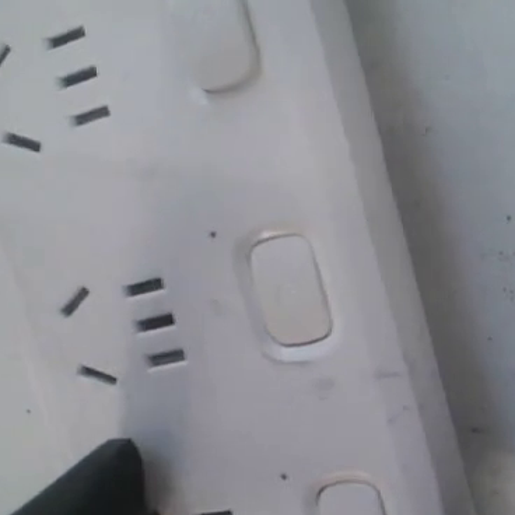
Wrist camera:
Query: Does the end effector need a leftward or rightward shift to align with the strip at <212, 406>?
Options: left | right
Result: left
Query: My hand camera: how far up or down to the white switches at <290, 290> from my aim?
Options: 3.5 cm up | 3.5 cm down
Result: 3.5 cm up
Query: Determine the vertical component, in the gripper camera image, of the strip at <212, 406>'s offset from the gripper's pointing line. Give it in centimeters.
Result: 1.5 cm up
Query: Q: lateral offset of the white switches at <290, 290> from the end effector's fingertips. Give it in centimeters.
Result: 0.9 cm left
